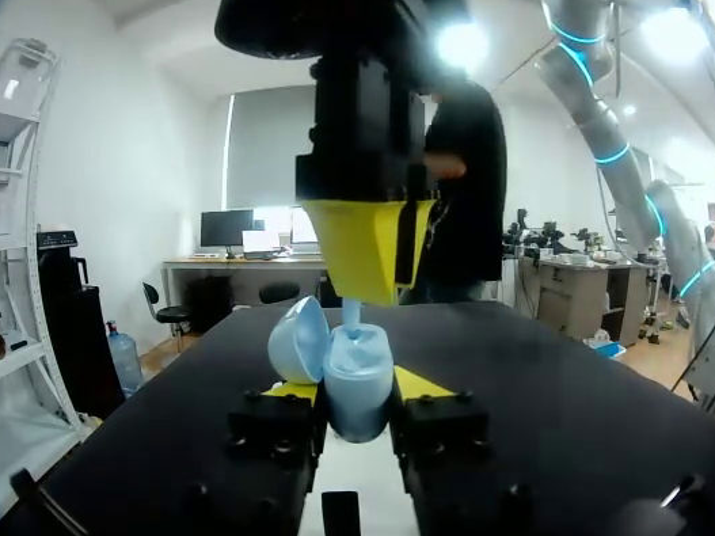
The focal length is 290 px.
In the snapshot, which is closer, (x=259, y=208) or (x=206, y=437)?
(x=206, y=437)

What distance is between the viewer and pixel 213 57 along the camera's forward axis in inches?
67.08

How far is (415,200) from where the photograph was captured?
10.0 centimetres

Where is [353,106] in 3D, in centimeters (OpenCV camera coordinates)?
(-0.1, -4.1, 6.4)

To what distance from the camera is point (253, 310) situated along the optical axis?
663mm

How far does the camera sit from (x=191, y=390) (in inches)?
11.35

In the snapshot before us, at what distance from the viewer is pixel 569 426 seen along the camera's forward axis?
19.0 cm

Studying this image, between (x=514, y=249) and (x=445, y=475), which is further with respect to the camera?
(x=514, y=249)

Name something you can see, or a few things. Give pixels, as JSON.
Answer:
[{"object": "small glossy earbud", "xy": [354, 316]}]

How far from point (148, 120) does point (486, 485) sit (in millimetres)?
2636

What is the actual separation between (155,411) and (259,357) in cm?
19.4

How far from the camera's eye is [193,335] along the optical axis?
7.202 ft

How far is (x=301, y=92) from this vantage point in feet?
8.25

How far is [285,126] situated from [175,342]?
2.29m

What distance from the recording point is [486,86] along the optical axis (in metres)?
2.28

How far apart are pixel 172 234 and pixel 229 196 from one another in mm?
724

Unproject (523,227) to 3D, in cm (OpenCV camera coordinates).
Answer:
(130.0, -31.3, 195.9)

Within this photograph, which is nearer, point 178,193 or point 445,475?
point 445,475
